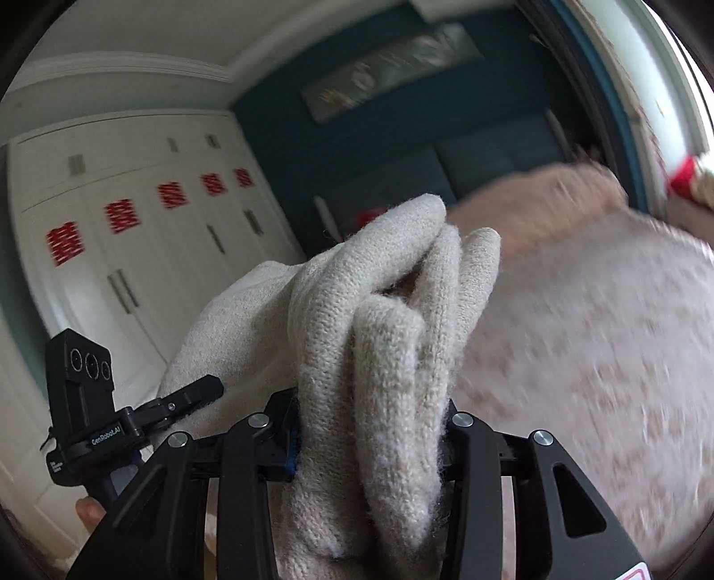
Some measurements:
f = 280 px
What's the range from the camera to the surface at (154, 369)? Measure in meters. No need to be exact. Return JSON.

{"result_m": 0.98}

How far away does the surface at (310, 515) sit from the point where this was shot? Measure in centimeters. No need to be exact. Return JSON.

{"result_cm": 7}

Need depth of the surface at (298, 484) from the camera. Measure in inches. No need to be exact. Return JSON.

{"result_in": 3}

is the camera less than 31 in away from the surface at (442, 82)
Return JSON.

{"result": false}

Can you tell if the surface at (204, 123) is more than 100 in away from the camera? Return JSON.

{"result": false}

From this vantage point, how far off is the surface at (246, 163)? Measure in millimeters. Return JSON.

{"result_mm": 1943}

